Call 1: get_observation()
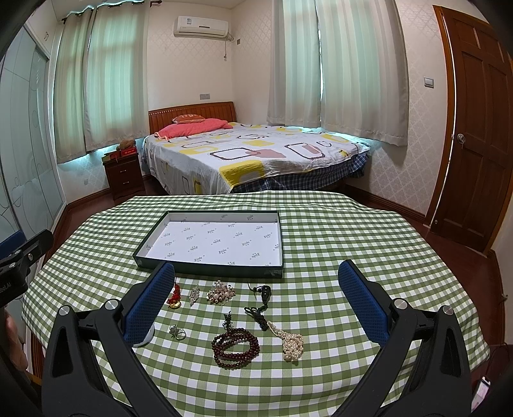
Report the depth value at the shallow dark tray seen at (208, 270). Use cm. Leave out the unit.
36.8
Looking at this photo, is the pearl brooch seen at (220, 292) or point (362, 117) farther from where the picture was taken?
point (362, 117)
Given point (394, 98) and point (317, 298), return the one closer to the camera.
point (317, 298)
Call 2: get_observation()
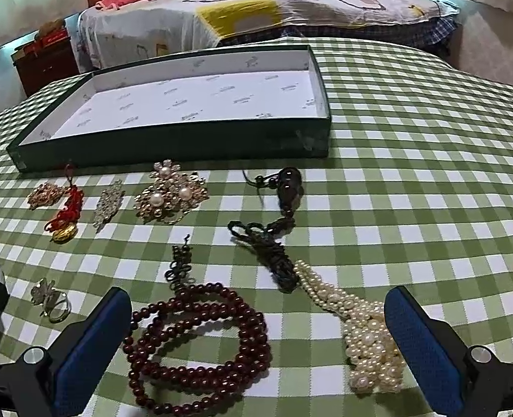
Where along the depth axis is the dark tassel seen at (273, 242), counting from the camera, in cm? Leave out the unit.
16.7
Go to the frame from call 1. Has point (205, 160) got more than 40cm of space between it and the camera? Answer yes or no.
Yes.
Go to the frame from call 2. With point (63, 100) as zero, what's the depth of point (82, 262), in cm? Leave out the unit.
-15.9
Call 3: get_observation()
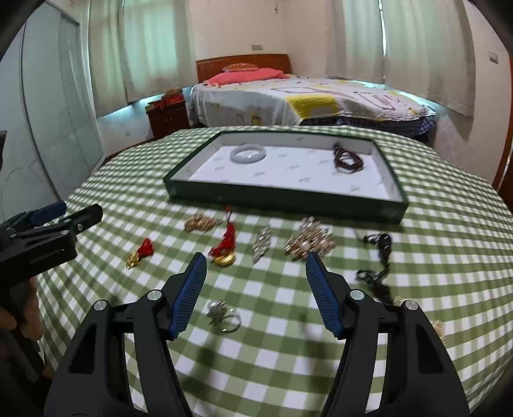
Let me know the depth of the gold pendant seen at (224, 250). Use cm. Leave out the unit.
19.2
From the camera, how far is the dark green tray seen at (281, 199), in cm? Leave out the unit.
22.8
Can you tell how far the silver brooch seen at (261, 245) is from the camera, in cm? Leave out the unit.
19.7
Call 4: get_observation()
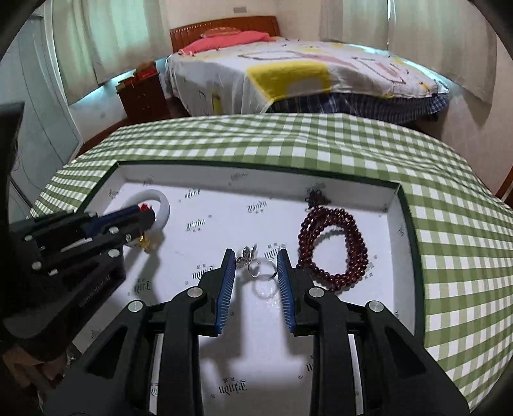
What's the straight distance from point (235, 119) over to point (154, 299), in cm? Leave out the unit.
31.6
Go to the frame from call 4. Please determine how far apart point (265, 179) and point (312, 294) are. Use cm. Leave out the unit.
12.1
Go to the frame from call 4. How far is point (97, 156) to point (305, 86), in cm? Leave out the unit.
50.9
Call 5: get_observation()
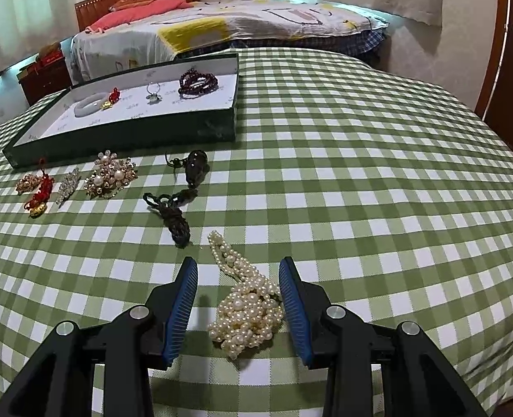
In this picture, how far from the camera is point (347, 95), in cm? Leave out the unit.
31.7
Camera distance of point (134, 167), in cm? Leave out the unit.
21.8
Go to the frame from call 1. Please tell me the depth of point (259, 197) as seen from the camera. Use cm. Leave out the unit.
72.4
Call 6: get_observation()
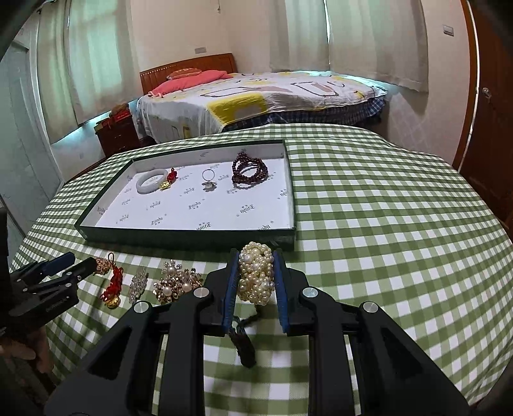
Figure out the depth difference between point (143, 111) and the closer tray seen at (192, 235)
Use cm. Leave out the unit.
138.0
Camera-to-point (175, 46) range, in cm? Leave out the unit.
182.7
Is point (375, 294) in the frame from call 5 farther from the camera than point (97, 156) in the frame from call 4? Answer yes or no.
No.
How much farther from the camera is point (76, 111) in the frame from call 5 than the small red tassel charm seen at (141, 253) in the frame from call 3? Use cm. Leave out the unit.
11.5
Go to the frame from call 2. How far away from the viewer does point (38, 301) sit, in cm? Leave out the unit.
14.6
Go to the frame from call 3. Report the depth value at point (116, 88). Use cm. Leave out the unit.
157.4
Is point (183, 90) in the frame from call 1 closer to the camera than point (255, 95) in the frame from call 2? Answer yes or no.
No.
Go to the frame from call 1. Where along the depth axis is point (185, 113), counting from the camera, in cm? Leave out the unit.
249.0
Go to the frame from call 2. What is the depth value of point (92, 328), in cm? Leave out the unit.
7.9
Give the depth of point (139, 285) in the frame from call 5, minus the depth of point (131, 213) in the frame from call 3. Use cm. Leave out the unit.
-13.2
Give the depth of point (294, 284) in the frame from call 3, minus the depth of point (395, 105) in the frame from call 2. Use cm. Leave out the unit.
-13.3
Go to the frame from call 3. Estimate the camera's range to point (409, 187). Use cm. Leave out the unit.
25.9
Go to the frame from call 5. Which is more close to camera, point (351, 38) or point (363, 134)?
point (363, 134)
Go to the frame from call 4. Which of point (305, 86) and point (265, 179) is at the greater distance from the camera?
point (305, 86)
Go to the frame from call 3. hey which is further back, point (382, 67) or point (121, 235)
point (382, 67)
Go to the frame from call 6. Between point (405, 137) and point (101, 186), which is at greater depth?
point (405, 137)
